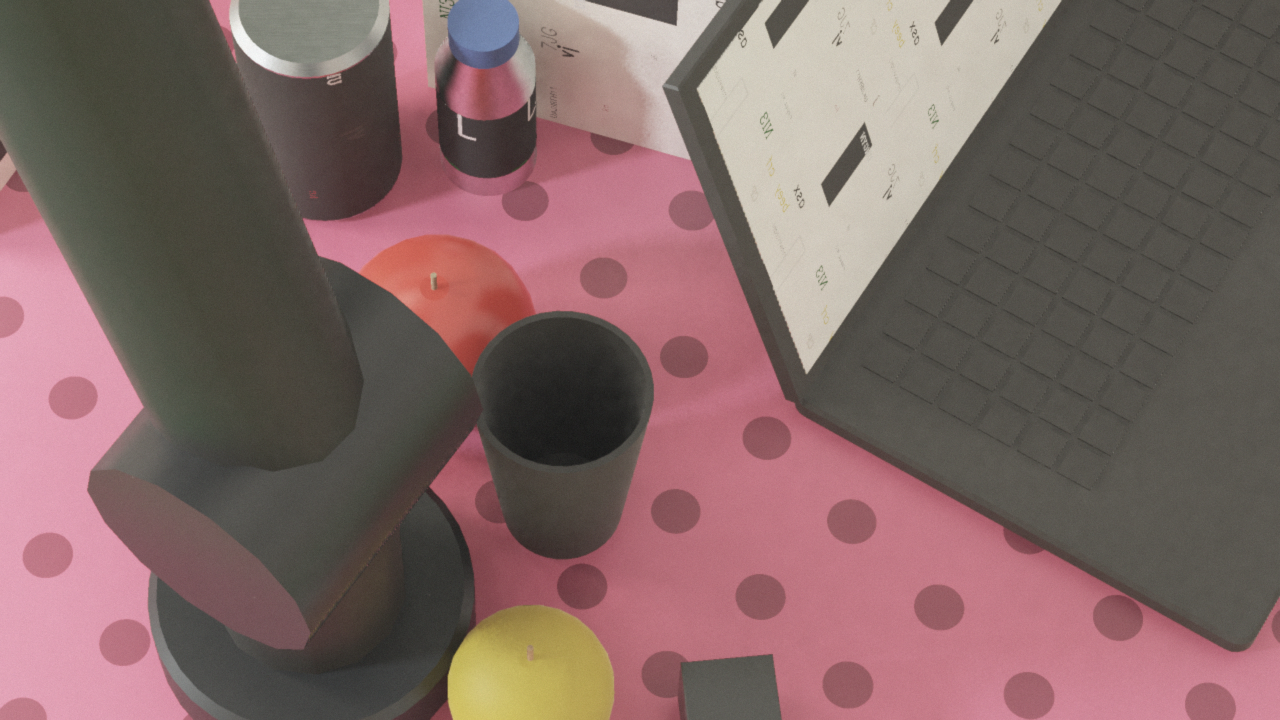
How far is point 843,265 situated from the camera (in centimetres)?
131.3

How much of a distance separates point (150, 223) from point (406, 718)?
1.065ft

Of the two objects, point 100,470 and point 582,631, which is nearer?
point 100,470

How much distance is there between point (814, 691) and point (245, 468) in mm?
296

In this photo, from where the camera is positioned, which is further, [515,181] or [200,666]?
[515,181]

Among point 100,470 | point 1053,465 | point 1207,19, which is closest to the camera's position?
point 100,470

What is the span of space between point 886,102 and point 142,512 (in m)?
0.38

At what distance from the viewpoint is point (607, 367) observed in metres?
1.25

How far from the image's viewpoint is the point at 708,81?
1186 millimetres

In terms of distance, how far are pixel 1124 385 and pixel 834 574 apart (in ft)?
0.50

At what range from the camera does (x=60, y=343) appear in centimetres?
133.7

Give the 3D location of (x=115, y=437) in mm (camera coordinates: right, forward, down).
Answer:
(-223, 1315, 33)

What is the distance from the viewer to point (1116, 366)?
132.8 cm

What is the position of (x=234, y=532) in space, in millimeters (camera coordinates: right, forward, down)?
(-141, 1074, 60)

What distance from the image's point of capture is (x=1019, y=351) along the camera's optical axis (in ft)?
4.37

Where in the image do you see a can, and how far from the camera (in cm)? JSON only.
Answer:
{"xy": [324, 97], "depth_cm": 127.8}

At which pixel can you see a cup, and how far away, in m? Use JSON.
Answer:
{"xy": [563, 418], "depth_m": 1.290}

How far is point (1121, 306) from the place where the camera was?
4.401ft

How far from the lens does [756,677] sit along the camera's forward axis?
48.38 inches
